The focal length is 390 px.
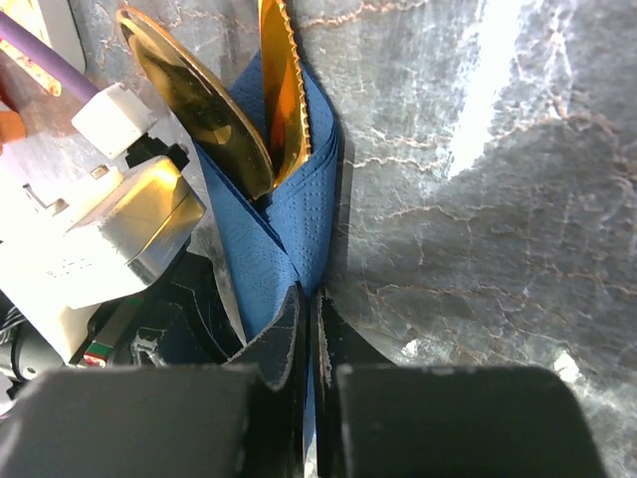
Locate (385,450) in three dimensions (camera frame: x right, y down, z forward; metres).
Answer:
(0.005, 0.016, 0.029)

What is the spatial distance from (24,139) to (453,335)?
500mm

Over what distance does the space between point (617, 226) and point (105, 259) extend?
0.384 ft

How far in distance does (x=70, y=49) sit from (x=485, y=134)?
8.05 inches

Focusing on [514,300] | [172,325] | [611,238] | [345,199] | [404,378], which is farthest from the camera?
[172,325]

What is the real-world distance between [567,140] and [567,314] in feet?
0.130

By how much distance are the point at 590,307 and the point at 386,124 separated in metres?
0.060

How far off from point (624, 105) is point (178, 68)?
11.0 cm

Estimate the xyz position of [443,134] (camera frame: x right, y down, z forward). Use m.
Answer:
(0.028, -0.023, 0.086)

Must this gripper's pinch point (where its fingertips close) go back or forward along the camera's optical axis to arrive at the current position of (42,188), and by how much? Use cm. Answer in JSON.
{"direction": "forward", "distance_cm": 36.7}

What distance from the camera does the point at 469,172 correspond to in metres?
0.086

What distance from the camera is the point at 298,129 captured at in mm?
110

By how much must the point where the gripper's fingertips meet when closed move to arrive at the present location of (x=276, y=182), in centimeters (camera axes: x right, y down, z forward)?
(-1.1, -3.9, -2.1)

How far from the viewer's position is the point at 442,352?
12.2 centimetres

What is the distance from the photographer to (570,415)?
0.031 m

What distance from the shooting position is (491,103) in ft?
0.247

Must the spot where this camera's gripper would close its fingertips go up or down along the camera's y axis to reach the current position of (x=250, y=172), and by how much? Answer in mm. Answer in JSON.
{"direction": "up", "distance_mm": 43}

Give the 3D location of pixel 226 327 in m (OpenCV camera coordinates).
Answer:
(-0.045, 0.043, 0.193)

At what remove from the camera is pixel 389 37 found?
83mm

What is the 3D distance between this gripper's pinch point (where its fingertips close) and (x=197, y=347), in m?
0.058

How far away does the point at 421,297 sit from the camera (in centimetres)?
11.6

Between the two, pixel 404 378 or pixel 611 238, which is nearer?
pixel 404 378

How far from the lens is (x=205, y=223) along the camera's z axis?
0.198m

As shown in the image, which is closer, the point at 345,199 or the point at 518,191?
the point at 518,191

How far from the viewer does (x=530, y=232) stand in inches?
3.26

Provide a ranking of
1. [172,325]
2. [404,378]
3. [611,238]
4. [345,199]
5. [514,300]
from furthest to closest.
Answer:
1. [172,325]
2. [345,199]
3. [514,300]
4. [611,238]
5. [404,378]

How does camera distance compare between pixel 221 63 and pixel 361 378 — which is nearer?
pixel 361 378
